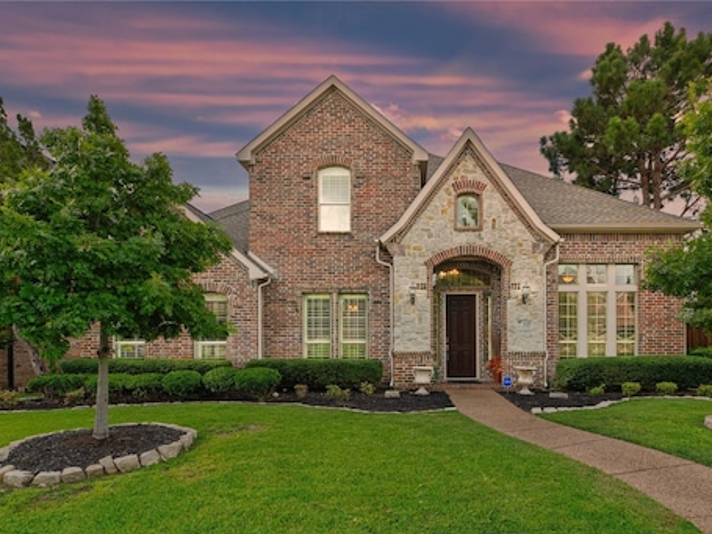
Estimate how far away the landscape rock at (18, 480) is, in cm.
500.4
